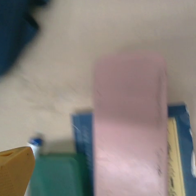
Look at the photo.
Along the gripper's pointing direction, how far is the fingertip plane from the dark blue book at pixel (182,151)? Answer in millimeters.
51mm or so.

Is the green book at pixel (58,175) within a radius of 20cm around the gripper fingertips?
Yes

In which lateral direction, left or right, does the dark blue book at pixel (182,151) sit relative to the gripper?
Easy: right.

